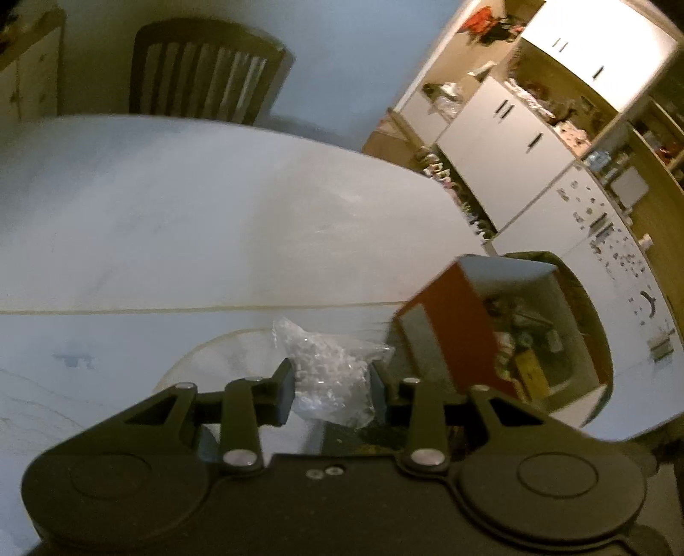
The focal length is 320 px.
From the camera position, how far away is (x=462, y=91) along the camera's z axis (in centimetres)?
211.8

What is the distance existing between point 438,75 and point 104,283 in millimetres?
3019

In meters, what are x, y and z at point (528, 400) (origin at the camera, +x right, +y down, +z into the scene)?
(0.260, 0.147, 0.356)

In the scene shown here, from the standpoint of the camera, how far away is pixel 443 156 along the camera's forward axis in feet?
7.494

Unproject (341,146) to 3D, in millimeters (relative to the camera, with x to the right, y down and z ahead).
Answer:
(23, -618, 1262)

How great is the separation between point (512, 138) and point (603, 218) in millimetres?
816

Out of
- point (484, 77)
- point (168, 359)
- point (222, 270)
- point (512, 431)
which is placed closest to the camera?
point (512, 431)

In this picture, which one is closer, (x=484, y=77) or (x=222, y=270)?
(x=222, y=270)

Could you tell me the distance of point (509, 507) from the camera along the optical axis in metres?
0.039

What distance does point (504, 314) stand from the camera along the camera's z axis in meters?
0.394

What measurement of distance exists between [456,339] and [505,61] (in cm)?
251.8

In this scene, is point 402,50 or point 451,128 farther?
point 451,128

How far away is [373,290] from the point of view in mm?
348

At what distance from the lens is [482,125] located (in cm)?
190.6

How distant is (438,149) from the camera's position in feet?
7.531

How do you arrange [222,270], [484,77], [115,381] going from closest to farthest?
1. [115,381]
2. [222,270]
3. [484,77]

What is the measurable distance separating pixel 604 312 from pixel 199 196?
192.1 centimetres

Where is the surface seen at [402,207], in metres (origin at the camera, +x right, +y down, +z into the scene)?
(0.101, -0.128, 0.466)

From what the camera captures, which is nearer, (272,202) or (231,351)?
(231,351)

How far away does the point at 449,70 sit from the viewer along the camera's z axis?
2199 millimetres

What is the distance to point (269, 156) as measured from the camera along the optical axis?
15.34 inches

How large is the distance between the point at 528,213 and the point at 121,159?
2.057 m

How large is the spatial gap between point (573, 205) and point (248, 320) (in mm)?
1937
